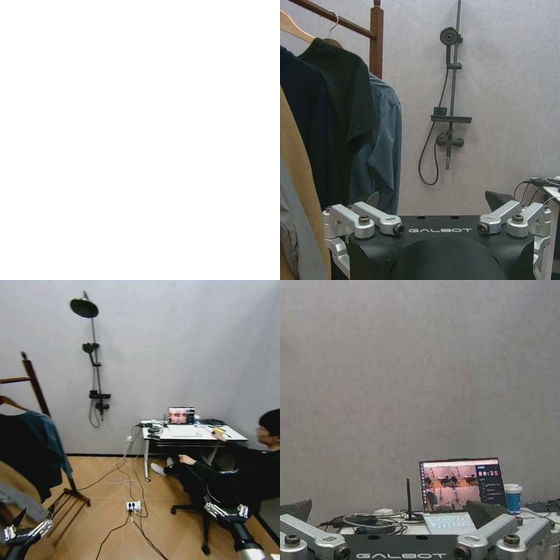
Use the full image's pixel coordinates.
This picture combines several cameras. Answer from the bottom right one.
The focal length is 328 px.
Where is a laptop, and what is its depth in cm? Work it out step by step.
Location: (459, 487)
Edge pixels: (422, 499), (503, 493)
Span in the image = √((503 − 422)² + (499 − 493)²) = 81 px
Actual span ≈ 34.0 cm
Distance = focal length × actual span / span in the image = 328 × 34.0 / 81 = 137.7 cm
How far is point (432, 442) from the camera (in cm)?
159.3
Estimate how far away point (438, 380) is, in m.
1.602
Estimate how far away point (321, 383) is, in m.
1.614
